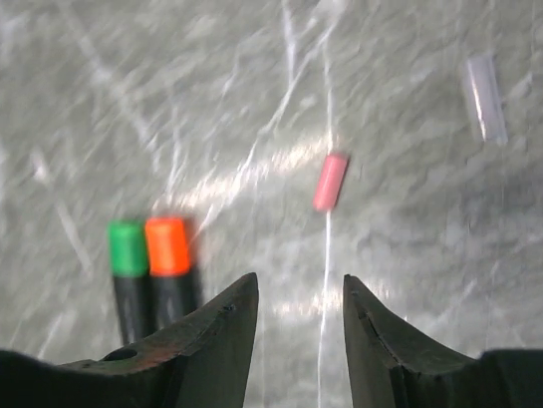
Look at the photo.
Operator: If rows were numbered upward starting from the bottom edge, which of the green cap at (129, 249) or the pink cap at (335, 167) would be in a higher-numbered row?
Robot: the pink cap
Operator: In the camera's view, which way would the orange cap at (168, 249) need to slide to line up with the pink cap at (335, 167): left or right?
Robot: right
Operator: Suppose a gust pushed the pink cap at (335, 167) leftward in the camera's view. Would that bring it nearer to the orange cap at (168, 249) side to side?
Robot: yes
